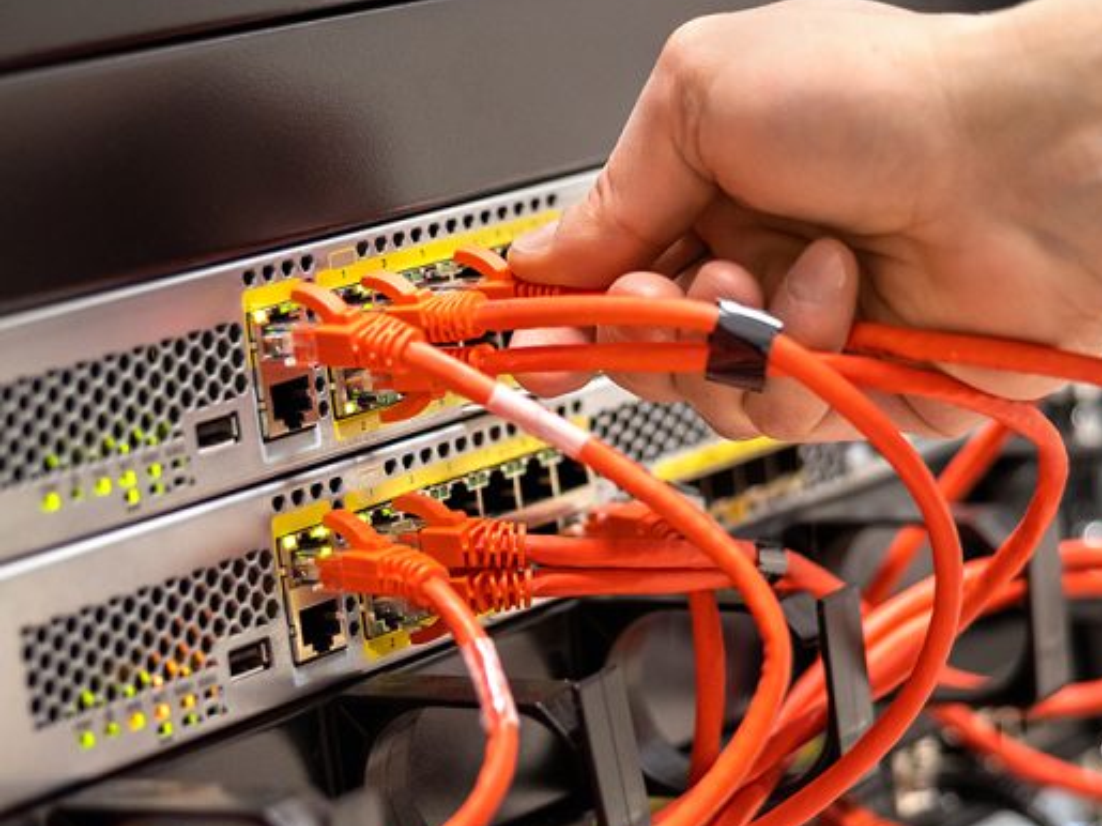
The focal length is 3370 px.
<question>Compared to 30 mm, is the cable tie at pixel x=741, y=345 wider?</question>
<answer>Nope</answer>
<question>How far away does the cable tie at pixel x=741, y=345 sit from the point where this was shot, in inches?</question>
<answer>Approximately 24.4 in</answer>
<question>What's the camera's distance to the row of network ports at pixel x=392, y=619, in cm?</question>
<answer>Approximately 68.6 cm</answer>
